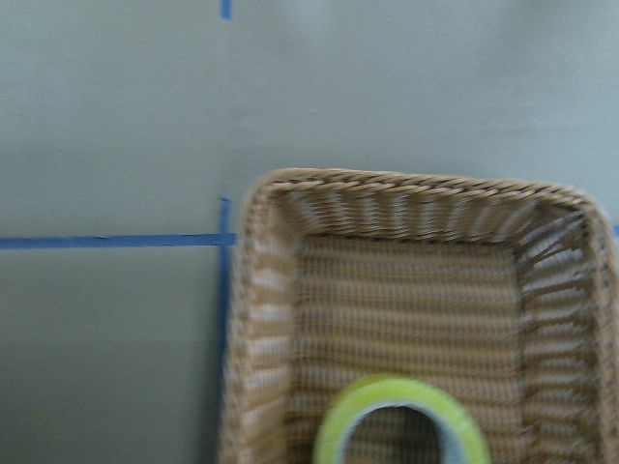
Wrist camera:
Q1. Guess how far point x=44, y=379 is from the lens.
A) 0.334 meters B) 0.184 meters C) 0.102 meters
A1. A)

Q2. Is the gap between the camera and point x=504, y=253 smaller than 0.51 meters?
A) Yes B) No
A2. A)

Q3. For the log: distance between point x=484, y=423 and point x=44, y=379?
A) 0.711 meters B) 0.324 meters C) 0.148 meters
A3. B)

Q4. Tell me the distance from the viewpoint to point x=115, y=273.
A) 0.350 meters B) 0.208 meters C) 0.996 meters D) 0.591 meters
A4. A)

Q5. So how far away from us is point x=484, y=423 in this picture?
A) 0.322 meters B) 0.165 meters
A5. A)

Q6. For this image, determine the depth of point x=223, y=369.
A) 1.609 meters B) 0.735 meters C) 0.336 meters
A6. C)

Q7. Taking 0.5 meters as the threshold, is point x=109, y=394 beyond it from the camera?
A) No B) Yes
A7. A)

